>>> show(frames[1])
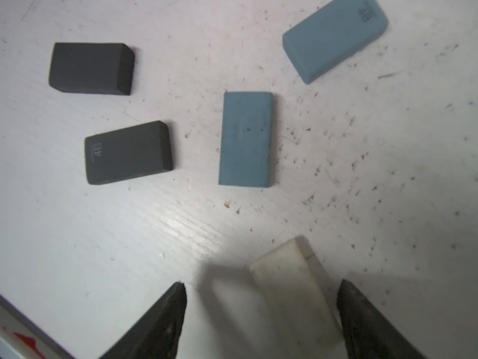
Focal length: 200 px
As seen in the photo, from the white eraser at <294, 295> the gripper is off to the left.
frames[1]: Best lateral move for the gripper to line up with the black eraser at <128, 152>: left.
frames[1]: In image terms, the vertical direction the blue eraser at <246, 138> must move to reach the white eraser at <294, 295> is down.
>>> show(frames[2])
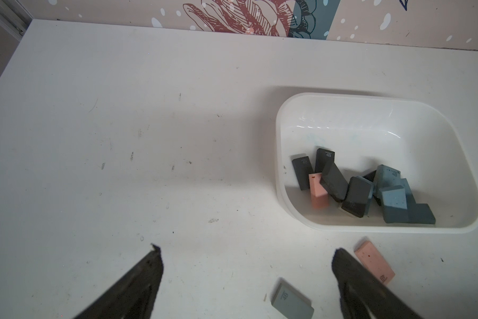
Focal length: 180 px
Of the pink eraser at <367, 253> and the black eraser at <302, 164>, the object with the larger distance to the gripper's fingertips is the pink eraser.
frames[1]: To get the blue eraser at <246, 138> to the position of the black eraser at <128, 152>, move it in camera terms 2.5 inches to the left, 0.2 inches down and 0.3 inches forward.
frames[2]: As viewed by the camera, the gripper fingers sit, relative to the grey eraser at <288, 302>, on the left.
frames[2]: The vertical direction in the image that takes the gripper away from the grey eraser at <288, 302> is up.
